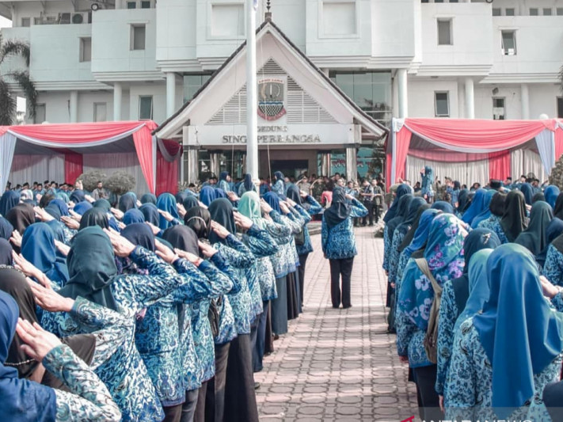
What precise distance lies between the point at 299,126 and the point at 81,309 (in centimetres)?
1704

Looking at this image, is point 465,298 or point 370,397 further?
point 370,397

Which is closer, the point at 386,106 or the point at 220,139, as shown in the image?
the point at 220,139

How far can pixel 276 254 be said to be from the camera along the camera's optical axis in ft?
22.2

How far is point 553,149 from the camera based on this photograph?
16759 mm

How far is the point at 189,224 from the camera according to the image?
4.47 m

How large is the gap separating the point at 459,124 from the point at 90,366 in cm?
1568

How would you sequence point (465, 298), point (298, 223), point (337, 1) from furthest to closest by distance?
point (337, 1) > point (298, 223) > point (465, 298)

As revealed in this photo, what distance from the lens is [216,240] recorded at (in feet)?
15.8

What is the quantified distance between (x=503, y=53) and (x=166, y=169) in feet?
58.5

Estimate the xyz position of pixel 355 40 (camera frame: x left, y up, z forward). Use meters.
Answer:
(-2.96, 6.77, 24.90)

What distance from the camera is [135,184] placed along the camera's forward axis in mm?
19210

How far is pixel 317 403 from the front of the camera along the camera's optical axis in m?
5.21

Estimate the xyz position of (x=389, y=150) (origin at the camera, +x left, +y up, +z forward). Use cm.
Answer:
(-306, 173, 1776)

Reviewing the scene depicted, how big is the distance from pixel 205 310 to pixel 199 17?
2393cm

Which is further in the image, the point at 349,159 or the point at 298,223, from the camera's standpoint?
the point at 349,159

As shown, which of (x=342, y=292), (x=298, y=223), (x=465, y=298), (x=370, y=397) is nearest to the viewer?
(x=465, y=298)

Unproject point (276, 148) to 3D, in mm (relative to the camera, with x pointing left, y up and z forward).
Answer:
(168, 2227, 22351)

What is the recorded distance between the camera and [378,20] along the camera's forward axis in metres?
25.7

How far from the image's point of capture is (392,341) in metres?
7.06

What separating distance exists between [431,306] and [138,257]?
5.79ft

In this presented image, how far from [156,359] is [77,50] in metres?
29.9

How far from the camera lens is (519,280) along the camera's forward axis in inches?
101
